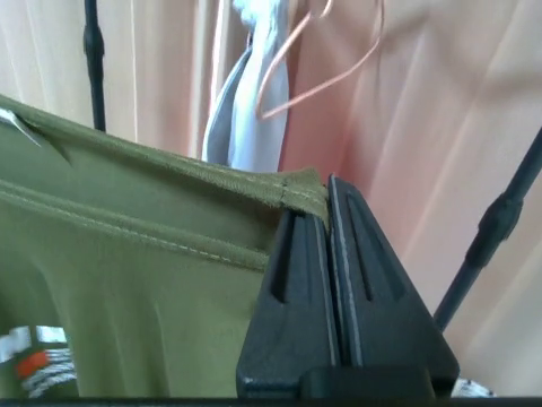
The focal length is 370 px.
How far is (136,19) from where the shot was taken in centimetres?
66.5

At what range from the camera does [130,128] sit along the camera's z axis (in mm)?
827

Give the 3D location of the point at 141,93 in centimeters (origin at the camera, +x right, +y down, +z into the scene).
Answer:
(-25.6, -22.0, 74.9)

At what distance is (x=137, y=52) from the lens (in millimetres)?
698

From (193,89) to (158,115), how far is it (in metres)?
0.101

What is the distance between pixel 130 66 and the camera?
72.8 cm

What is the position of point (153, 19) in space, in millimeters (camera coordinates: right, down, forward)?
(-208, -327, 665)

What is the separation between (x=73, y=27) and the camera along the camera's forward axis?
805mm

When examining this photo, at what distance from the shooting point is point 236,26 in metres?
0.641

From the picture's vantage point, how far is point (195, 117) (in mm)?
754

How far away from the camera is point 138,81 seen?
2.410 ft

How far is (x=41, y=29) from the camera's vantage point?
82.0 cm

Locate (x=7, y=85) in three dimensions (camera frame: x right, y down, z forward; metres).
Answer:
(-0.654, -0.294, 0.952)
